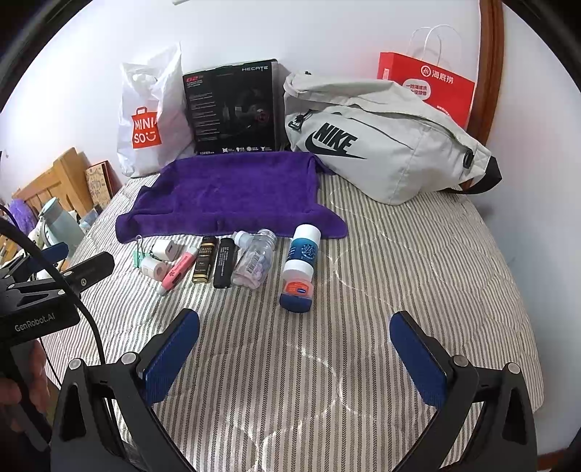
Depth-wise, pixel 314,174 or the blue jars at 299,267: which comes first?
blue jars at 299,267
How much distance separates the camera from pixel 460,257? [mm] A rough figure will do. Digits only.
291
Which is at a greater distance from the camera, pixel 469,317 or pixel 208,76?
pixel 208,76
depth of pixel 263,264
[mm] A rough figure will do. Digits only.
268
What is the depth value of pixel 355,226? [mm] A rough figure will do. Digits only.
335
Estimate depth: pixel 154,190. [mm] A rough figure will do. Digits only.
372
